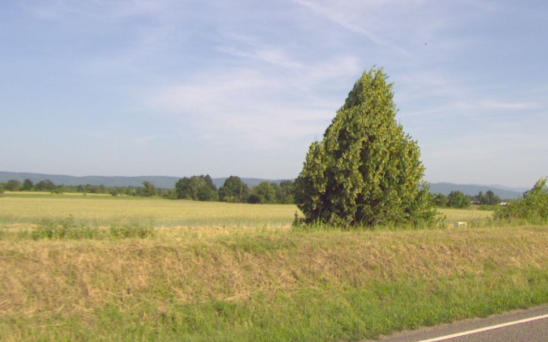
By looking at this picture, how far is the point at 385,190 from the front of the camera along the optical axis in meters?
17.8

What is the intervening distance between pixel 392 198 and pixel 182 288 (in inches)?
431

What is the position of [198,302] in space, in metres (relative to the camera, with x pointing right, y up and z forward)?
(-1.00, -1.69, 7.59)

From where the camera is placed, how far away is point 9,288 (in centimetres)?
684

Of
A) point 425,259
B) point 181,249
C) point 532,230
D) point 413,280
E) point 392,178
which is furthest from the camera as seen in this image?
point 392,178

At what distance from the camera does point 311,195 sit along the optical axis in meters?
19.0

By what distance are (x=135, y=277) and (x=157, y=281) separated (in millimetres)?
297

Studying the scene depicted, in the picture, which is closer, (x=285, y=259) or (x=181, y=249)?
(x=181, y=249)

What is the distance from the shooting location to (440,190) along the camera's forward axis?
1924cm

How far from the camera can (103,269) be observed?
25.1 feet

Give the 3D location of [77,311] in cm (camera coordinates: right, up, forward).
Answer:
(-230, -160, 687)

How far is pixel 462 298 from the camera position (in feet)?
28.8

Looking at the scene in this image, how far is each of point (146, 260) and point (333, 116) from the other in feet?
43.3

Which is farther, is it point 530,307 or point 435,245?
point 435,245

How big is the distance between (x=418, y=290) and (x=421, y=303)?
109 centimetres

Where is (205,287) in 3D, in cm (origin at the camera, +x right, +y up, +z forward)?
(-94, -157, 792)

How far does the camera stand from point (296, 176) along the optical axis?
792 inches

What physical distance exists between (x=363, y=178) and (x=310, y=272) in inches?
351

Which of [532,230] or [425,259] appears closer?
[425,259]

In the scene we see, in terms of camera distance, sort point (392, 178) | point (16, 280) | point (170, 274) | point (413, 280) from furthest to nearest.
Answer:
point (392, 178) → point (413, 280) → point (170, 274) → point (16, 280)

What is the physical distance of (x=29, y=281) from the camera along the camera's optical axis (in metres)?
7.06

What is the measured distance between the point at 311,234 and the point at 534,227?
8271 millimetres

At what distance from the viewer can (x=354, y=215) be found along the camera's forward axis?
1852 centimetres
